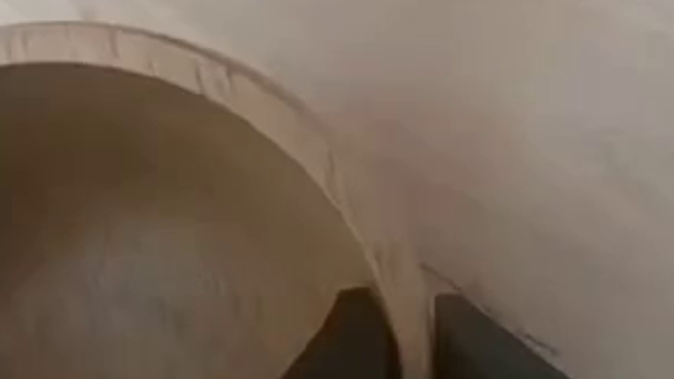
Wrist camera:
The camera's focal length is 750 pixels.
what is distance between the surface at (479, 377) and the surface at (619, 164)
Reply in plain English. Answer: About 6.6 centimetres.
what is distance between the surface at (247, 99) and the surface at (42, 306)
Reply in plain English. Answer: About 6.5 centimetres.
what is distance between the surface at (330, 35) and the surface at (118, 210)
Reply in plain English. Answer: About 5.4 centimetres.
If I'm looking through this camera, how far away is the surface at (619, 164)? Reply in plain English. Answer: 12.8 centimetres from the camera.
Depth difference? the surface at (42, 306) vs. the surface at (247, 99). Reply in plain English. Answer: 4.0 centimetres.
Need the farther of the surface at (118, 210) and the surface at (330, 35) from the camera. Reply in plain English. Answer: The surface at (330, 35) is further away.
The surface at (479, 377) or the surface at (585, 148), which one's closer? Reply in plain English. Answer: The surface at (479, 377) is nearer the lens.
